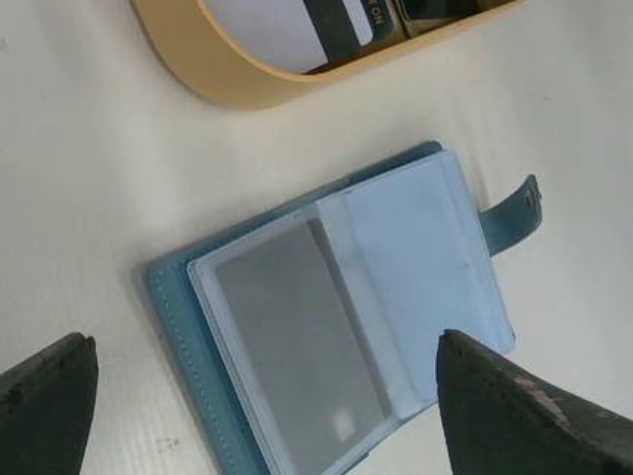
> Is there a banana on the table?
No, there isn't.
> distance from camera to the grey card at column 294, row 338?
229 mm
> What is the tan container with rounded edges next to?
It is next to a blue wallet-like case with clear sleeves.
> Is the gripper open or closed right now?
The gripper is open, with its two dark fingers spread apart.
